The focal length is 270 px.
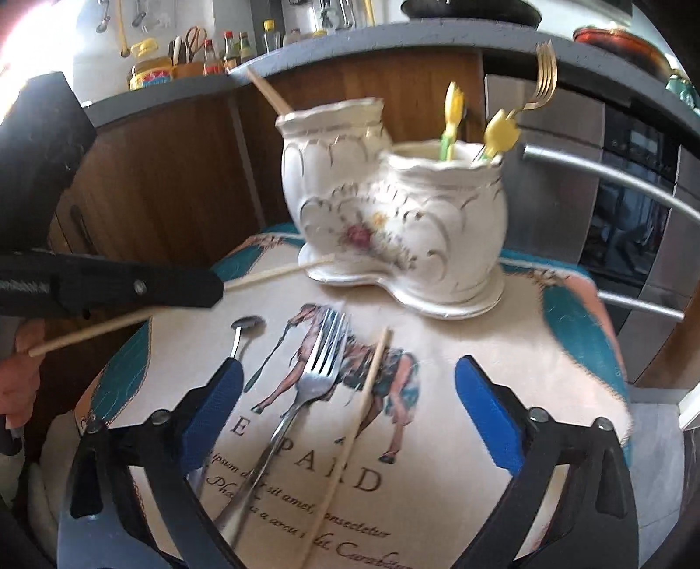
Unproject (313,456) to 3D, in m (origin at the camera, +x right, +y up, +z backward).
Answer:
(-0.018, -0.094, -0.128)

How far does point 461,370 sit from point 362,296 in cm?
13.4

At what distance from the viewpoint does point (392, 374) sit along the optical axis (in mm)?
166

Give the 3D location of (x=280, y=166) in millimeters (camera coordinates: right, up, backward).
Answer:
(-136, 247, -500)

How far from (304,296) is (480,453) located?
190mm

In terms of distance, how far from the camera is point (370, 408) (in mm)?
149

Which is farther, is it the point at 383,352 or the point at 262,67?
the point at 262,67

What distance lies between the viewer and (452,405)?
140mm

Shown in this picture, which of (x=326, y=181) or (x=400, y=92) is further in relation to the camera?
(x=400, y=92)

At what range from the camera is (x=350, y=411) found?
149 mm

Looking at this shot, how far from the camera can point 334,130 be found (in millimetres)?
154

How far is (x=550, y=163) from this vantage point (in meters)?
0.262

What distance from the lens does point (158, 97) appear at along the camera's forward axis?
0.883ft

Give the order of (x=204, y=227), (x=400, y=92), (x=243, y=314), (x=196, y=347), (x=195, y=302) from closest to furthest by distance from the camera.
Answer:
(x=195, y=302)
(x=196, y=347)
(x=243, y=314)
(x=400, y=92)
(x=204, y=227)

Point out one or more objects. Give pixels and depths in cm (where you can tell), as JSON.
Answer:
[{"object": "loose chopstick", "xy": [362, 407], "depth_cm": 15.0}, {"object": "silver fork", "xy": [306, 381], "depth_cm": 17.0}, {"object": "small spoon", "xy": [243, 321], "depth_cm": 22.2}, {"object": "horse-print cloth", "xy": [481, 358]}, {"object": "grey counter", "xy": [350, 47]}, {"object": "white ceramic two-pot holder", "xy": [393, 223], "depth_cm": 15.9}]

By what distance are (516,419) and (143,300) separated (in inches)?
5.59

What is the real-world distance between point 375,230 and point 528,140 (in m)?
0.324

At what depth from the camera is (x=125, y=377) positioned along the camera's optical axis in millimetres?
177
